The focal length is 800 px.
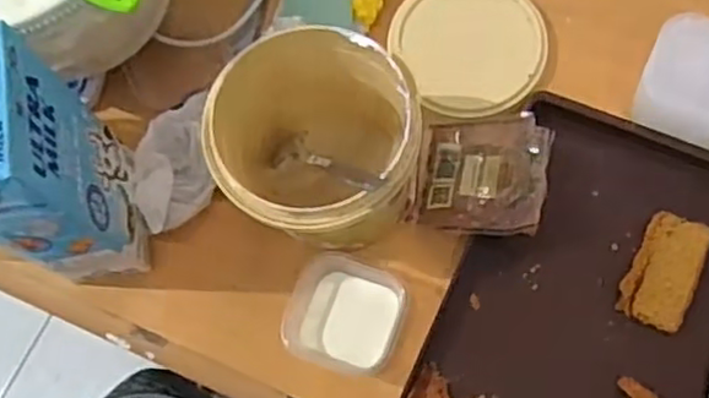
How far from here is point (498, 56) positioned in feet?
2.06

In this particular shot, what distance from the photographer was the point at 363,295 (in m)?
0.59

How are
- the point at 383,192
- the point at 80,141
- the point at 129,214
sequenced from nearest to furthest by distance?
1. the point at 383,192
2. the point at 80,141
3. the point at 129,214

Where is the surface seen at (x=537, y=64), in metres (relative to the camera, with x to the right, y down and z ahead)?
(0.144, -0.105, 0.620)

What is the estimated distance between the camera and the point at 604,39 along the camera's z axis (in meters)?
0.64

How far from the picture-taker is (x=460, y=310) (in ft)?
1.89

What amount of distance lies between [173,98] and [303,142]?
5.03 inches

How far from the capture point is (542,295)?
56.8 cm

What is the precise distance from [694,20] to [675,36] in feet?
0.06

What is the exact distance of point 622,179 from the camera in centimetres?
59.0

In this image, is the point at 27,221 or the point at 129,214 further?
the point at 129,214

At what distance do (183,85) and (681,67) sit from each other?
0.38 metres

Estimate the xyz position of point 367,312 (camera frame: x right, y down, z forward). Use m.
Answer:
(0.010, 0.084, 0.587)

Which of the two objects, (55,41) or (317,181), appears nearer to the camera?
(55,41)

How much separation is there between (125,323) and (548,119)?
0.35 metres

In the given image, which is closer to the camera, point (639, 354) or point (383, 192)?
point (383, 192)

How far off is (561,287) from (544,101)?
0.473 feet

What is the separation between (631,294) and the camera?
54.7cm

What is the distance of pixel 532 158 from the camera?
0.57 metres

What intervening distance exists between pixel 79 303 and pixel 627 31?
47.5 cm

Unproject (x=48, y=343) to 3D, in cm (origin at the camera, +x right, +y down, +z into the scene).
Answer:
(-50.0, 24.2, 137.4)

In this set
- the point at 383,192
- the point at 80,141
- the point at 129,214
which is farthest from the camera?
the point at 129,214

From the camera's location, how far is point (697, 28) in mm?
554
